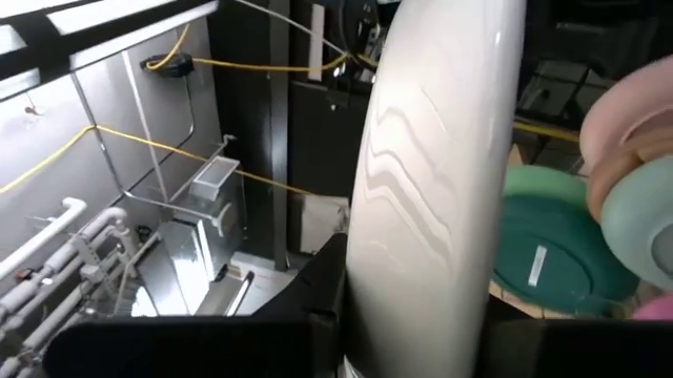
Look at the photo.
Hey, which is nearer the camera, the point at 420,139 or the point at 135,183?
Answer:
Looks like the point at 420,139.
From where this photo was taken, how far away is the point at 19,288?
Answer:
Estimated at 2.07 m.
Roughly how far is the point at 420,139 from the point at 135,183 in the actual scene?
Answer:
It comes to 3.54 m.
What's the extra depth of the point at 197,66 beyond the point at 102,216?
Answer:
0.82 m behind.
Could you estimate how far the point at 409,65 is from the camera?
Answer:
About 0.07 m.
In this picture, how far from the camera is the point at 21,265?
Answer:
Approximately 2.13 m.
